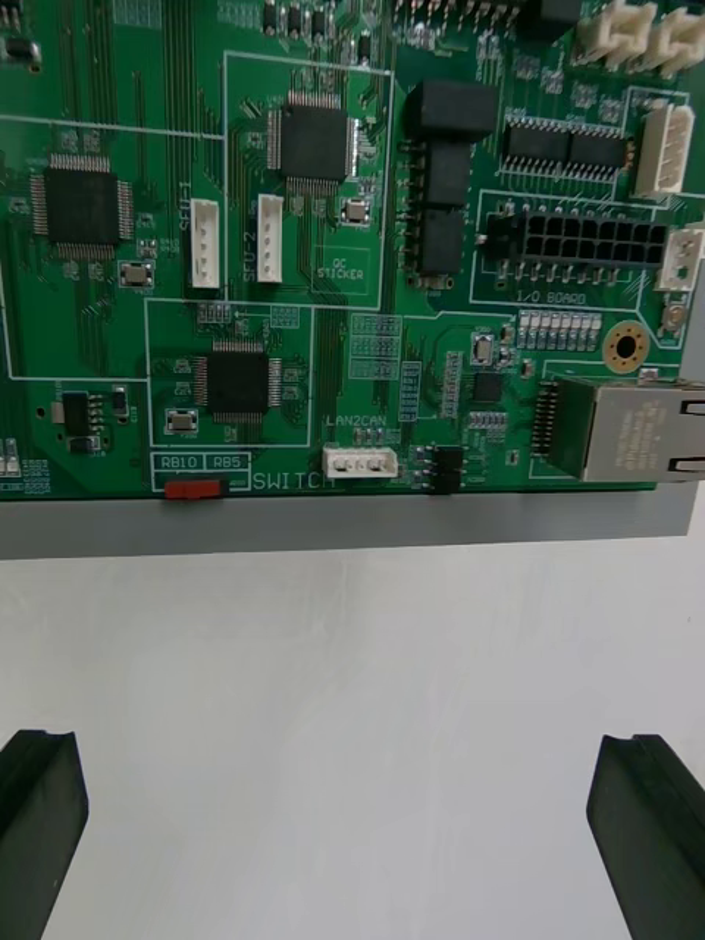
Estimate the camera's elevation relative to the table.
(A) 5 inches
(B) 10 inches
B
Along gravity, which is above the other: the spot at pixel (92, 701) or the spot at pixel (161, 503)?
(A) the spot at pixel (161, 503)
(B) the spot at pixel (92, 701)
A
